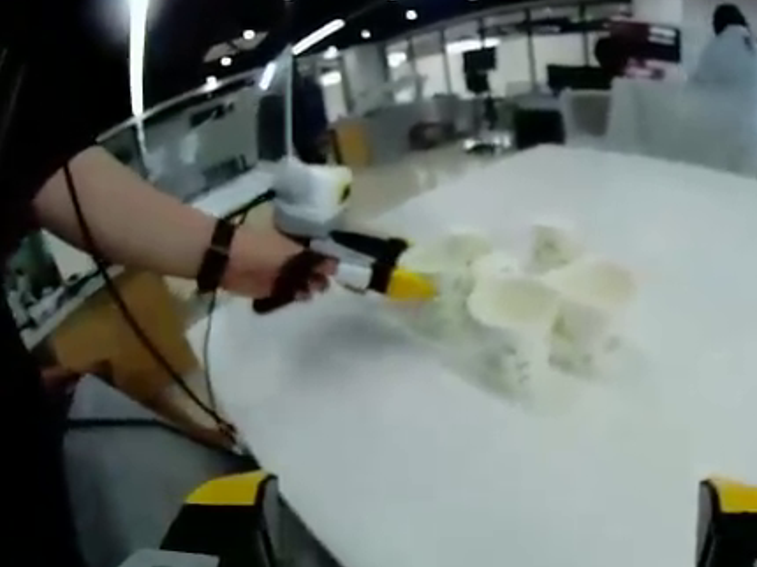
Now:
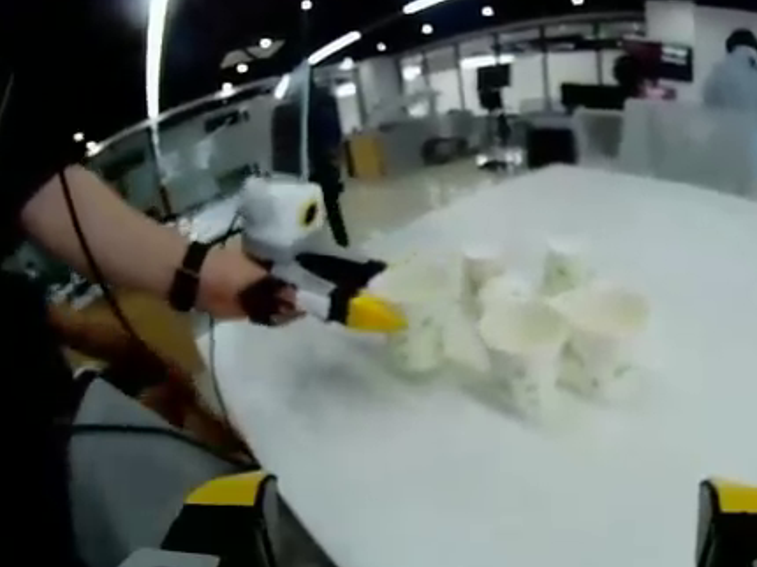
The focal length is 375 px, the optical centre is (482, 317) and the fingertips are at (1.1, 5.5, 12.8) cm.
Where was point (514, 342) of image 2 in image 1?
[505, 319]
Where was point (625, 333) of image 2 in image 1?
[615, 309]
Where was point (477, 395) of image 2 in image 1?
[467, 372]
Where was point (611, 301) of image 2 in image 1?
[601, 277]
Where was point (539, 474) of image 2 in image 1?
[532, 452]
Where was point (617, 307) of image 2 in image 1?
[606, 282]
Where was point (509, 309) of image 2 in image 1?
[499, 285]
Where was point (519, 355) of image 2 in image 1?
[510, 331]
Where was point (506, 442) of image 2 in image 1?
[497, 421]
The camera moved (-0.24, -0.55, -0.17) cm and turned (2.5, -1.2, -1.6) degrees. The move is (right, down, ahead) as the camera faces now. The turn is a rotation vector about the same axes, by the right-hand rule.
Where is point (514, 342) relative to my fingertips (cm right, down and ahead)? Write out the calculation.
Same point in image 1: (505, 319)
Lens distortion: small
Without the rotation = (505, 319) rotated by (-2.5, 1.2, 1.6) degrees = (513, 336)
Disparity in y = 336 - 342 = -6 px, too small to triangulate
Estimated depth: about 29.5 cm
Right of the camera = (x - centre x) * depth / focal length = (514 - 482) * 29.5 / 375 = 2.5 cm
Down from the camera = (y - centre y) * depth / focal length = (342 - 317) * 29.5 / 375 = 2.0 cm
Offset = (right, down, depth) - fingertips = (2.5, 2.0, 29.5) - (1.1, 5.5, 12.8) = (1.4, -3.5, 16.7) cm
Between the fingers? no
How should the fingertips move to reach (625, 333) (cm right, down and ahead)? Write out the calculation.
Same point in image 1: (615, 309)
Lens distortion: small
Without the rotation = (615, 309) rotated by (-2.5, 1.2, 1.6) degrees = (624, 329)
Disparity in y = 329 - 333 = -4 px, too small to triangulate
Estimated depth: about 29.0 cm
Right of the camera: about 11.7 cm
Down from the camera: about 1.3 cm
Offset = (right, down, depth) - fingertips = (11.7, 1.3, 29.0) - (1.1, 5.5, 12.8) = (10.6, -4.2, 16.2) cm
Between the fingers? no
